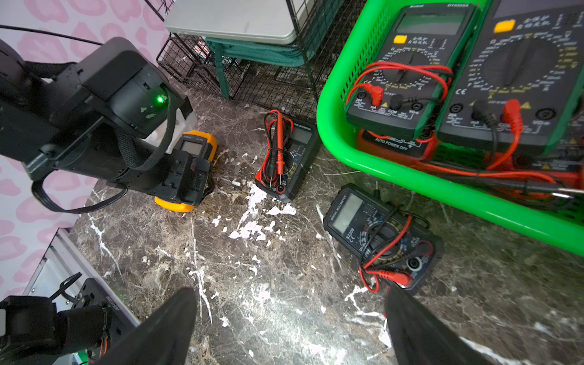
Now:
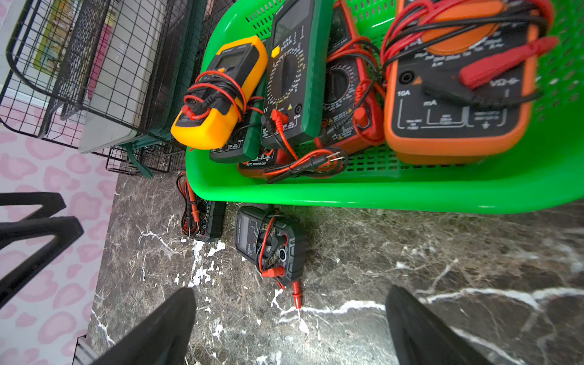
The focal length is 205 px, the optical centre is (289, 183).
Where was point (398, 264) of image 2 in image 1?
[537, 325]
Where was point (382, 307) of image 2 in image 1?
[500, 359]
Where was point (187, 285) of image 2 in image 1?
[230, 233]
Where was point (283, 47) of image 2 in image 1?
[524, 25]
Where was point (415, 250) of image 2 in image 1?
[566, 320]
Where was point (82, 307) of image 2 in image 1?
[73, 198]
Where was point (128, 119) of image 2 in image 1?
[299, 17]
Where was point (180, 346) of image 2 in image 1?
on the gripper
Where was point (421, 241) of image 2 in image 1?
[577, 314]
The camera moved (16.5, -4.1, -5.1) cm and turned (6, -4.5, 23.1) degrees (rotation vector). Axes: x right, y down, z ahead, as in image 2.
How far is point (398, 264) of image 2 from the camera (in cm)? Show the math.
Match in image 1: (537, 325)
Lens distortion: small, but non-square pixels can throw off triangulation
Estimated depth ≈ 21.2 cm
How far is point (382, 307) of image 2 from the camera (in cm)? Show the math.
Match in image 1: (500, 359)
Lens distortion: small, but non-square pixels can throw off triangulation
Estimated depth ≈ 21.2 cm
